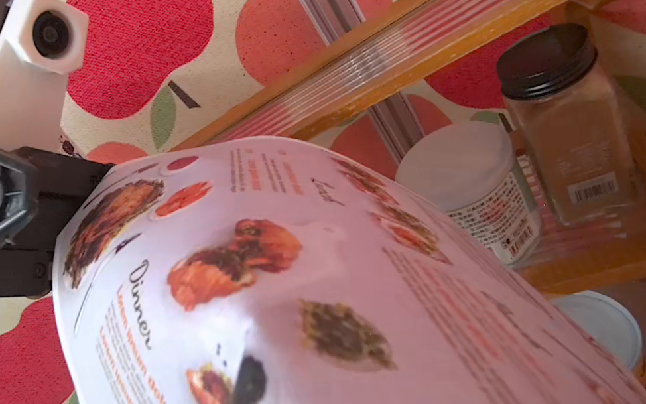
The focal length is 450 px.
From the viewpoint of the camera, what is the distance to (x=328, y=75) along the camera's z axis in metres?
0.34

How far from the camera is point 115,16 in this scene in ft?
1.45

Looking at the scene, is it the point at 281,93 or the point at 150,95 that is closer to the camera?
the point at 281,93

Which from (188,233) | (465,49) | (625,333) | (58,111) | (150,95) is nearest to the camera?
(188,233)

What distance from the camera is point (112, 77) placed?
45.6 centimetres

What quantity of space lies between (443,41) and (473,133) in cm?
7.5

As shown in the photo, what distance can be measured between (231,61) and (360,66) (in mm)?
250

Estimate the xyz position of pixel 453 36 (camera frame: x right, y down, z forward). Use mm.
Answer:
(64, -81, 265)

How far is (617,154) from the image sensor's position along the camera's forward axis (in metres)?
0.30

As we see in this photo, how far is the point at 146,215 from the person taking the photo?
13.3 cm

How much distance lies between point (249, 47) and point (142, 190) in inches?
16.03

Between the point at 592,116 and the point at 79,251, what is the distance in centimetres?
27.0

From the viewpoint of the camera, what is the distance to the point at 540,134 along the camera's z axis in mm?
292

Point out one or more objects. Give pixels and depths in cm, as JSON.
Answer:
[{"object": "wooden rack", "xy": [428, 29], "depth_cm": 30.0}, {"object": "white-lidded jar", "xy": [455, 167], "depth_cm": 30.8}, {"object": "black-capped spice jar", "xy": [566, 119], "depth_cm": 28.4}]

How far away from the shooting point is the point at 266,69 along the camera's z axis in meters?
0.54

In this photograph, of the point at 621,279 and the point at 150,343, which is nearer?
the point at 150,343

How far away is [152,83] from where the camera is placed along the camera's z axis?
0.48 meters

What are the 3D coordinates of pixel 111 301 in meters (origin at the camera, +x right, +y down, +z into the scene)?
(-0.058, 0.026, 0.112)
